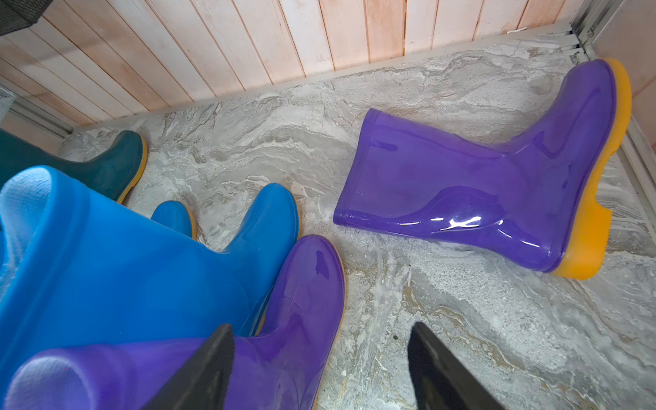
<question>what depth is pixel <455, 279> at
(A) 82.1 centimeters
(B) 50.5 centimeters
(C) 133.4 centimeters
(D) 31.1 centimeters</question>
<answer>D</answer>
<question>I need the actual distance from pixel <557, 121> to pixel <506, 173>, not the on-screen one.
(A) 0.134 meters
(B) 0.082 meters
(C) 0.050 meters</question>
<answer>B</answer>
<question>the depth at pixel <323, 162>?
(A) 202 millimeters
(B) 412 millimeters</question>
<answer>B</answer>
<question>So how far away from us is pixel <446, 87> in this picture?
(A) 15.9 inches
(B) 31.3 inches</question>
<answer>A</answer>
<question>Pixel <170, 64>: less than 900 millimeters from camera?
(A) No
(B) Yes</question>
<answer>B</answer>
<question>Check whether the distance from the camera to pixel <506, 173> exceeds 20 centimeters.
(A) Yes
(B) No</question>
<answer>A</answer>
